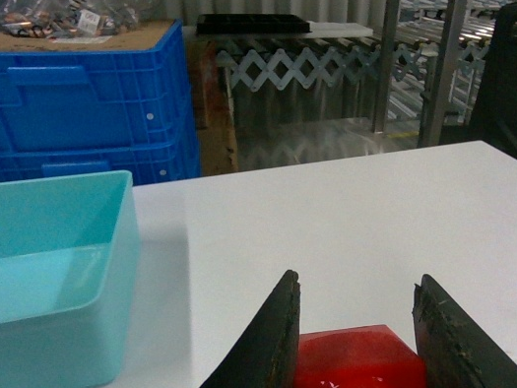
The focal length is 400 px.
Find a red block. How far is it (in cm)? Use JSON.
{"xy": [360, 382], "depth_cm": 8.3}
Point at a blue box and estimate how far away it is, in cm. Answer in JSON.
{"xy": [63, 282], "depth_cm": 45.5}
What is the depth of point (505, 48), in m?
1.074
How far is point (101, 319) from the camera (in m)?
0.315
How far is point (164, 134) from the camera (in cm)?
68.7
